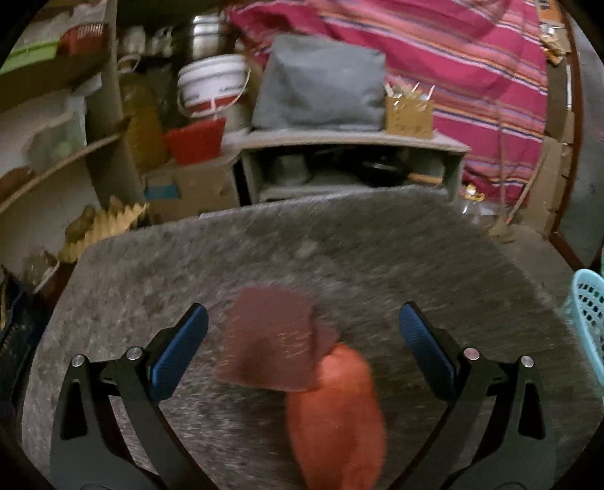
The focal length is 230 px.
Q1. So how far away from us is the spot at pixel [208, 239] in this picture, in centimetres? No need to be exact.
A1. 32cm

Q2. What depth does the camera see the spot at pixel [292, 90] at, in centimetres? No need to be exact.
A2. 67cm

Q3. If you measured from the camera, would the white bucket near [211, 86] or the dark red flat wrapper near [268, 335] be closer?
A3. the dark red flat wrapper

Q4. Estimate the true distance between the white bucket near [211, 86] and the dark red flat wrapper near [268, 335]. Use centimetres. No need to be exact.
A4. 88cm

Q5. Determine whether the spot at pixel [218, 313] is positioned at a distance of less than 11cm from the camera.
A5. no

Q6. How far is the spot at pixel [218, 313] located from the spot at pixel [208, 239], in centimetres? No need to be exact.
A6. 13cm

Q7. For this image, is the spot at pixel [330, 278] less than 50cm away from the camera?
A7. yes

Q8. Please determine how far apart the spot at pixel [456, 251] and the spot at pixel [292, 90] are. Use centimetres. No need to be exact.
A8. 70cm

